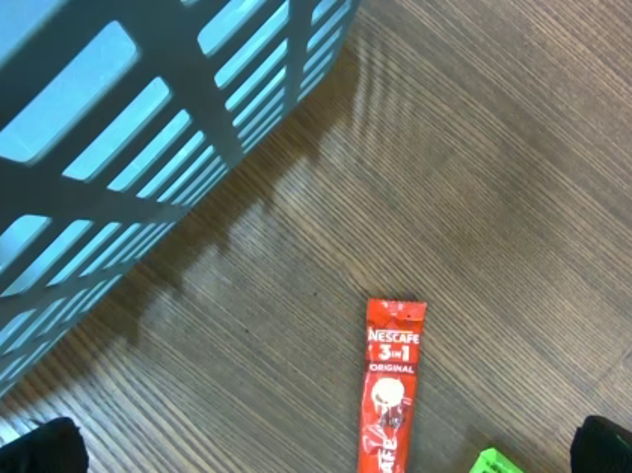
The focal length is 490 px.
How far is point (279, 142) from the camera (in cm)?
28.9
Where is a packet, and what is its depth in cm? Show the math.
Location: (395, 317)
Edge pixels: (360, 419), (410, 425)
Span in pixels = √((410 − 360)² + (425 − 419)²) = 50 px
Real span ≈ 2.9 cm
Depth = focal length × real span ÷ span in pixels = 490 × 2.9 ÷ 50 = 28.4 cm
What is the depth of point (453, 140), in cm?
29.3
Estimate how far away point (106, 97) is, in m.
0.102
